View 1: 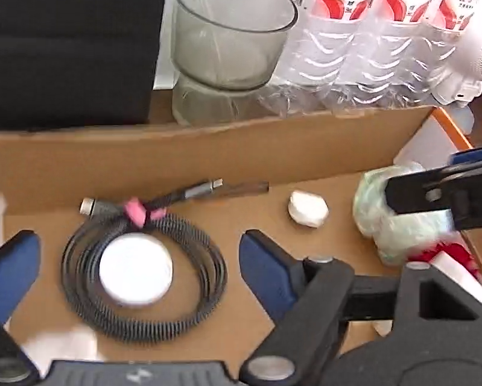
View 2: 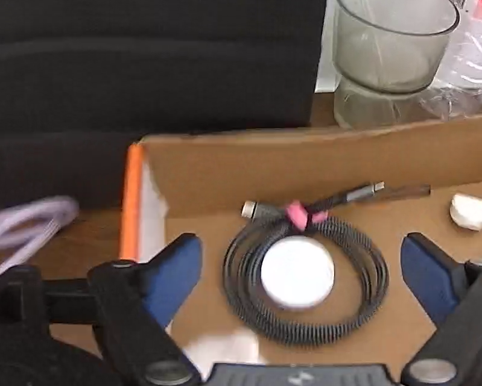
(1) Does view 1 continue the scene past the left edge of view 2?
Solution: No
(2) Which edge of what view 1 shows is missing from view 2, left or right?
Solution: Right
